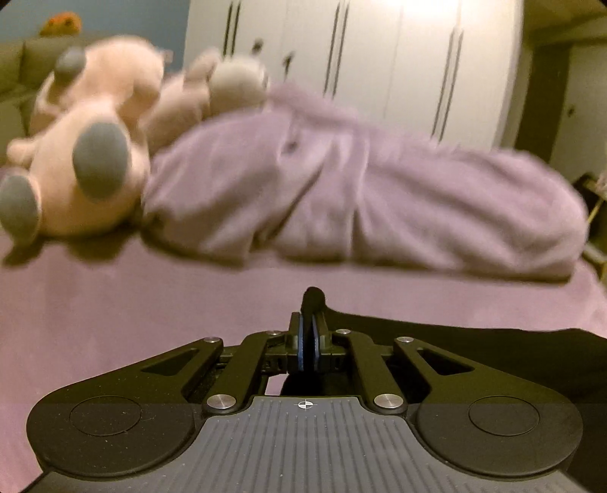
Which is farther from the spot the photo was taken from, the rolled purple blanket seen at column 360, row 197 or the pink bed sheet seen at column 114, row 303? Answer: rolled purple blanket
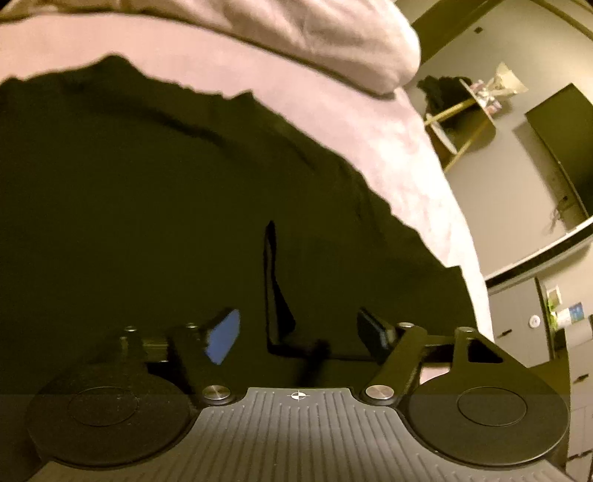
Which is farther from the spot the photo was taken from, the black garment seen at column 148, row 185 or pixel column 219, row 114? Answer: pixel column 219, row 114
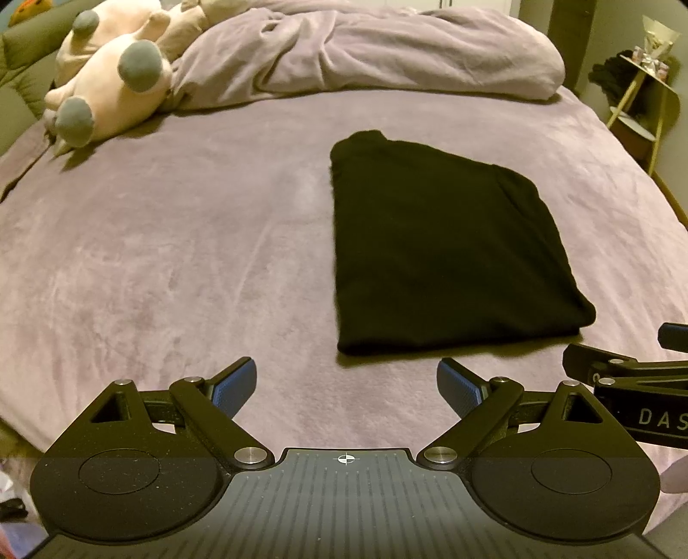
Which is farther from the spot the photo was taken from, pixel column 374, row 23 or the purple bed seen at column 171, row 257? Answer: pixel column 374, row 23
